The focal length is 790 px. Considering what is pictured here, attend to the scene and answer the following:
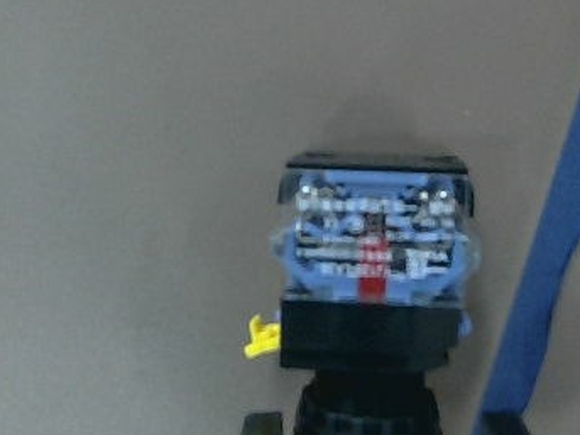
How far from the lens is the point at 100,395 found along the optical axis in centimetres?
18.2

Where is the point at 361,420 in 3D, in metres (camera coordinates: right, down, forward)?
(0.013, 0.036, 0.142)

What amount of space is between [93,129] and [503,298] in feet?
0.309

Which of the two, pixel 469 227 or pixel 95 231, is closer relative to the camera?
pixel 469 227

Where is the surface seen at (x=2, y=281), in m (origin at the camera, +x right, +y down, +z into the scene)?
(-0.064, 0.014, 0.180)

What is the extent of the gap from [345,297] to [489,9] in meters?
0.065

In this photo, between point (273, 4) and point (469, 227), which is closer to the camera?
point (469, 227)

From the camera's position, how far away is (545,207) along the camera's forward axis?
16.0 cm

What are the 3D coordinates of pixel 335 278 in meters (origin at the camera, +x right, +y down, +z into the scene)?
(0.008, 0.011, 0.137)

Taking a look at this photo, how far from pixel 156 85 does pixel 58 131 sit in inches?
0.95

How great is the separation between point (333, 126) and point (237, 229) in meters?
0.031

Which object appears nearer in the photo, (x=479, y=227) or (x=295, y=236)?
(x=295, y=236)

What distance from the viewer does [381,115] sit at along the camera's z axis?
16.0 centimetres

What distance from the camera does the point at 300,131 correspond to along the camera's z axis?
0.163 meters

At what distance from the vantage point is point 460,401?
17.1cm

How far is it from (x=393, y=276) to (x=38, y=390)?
94mm

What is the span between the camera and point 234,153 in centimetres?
16.6

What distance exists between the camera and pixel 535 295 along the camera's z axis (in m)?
0.164

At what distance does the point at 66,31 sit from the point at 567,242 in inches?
4.47

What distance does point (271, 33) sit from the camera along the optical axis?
0.524 ft

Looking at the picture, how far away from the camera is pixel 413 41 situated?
15.6 centimetres
